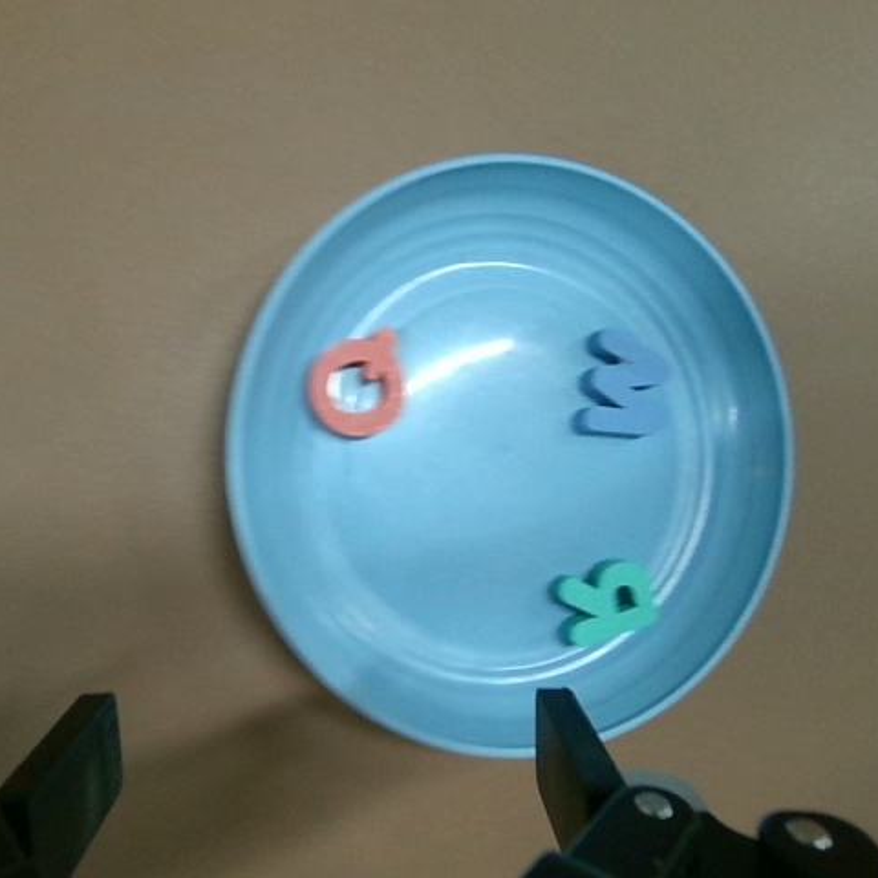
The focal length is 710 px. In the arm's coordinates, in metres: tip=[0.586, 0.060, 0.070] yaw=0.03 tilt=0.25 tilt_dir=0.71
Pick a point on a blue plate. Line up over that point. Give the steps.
Blue plate: at (333, 606)
Where the gripper would land: (305, 647)
Error right in the image ≈ 0.011 m
Error up in the image ≈ 0.009 m
Image right, in the arm's axes = (cos(yaw), sin(yaw)) = (cos(0.03), sin(0.03)) = (1.000, 0.030)
Image up, in the arm's axes = (-sin(yaw), cos(yaw)) = (-0.030, 1.000)
Move = error right × image right + error up × image up = 0.011 × (1.000, 0.030) + 0.009 × (-0.030, 1.000) = (0.011, 0.009) m
New position = tip + move = (0.586, 0.060) + (0.011, 0.009) = (0.597, 0.069) m
Length of the move = √(0.011² + 0.009²) = 0.014 m
Lined up before moving (within 0.02 m)? 0.014 < 0.02, so yes
